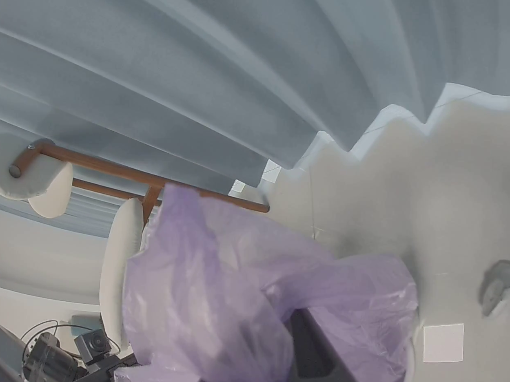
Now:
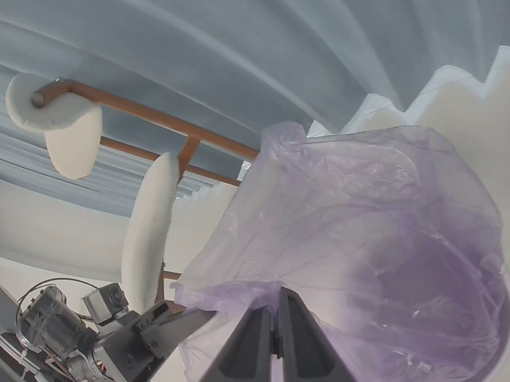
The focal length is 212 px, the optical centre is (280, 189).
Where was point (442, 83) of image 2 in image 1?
[387, 121]
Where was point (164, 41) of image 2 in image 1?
[121, 98]
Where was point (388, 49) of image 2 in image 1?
[325, 102]
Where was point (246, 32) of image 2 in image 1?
[192, 93]
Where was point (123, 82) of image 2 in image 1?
[89, 130]
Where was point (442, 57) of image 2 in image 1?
[386, 98]
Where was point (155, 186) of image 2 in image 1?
[122, 236]
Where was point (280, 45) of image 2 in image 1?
[226, 101]
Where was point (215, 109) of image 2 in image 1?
[174, 155]
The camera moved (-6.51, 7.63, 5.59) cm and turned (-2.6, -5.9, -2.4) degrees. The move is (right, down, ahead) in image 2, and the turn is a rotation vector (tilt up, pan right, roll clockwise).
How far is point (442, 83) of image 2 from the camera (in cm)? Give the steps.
Match in image 1: (387, 121)
Lens distortion: too large to triangulate
Depth by eye ~ 41.6 cm
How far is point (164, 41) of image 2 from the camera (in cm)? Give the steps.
Match in image 1: (121, 98)
Lens distortion: too large to triangulate
Depth by eye ~ 36.0 cm
